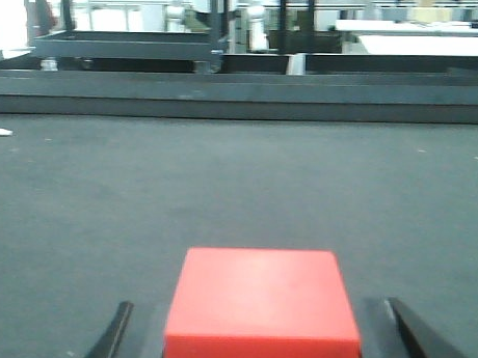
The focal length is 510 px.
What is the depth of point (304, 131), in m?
0.99
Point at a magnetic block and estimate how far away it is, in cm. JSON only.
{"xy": [263, 341], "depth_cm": 8.9}
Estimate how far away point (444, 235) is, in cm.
62.3
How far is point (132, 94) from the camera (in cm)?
106.3
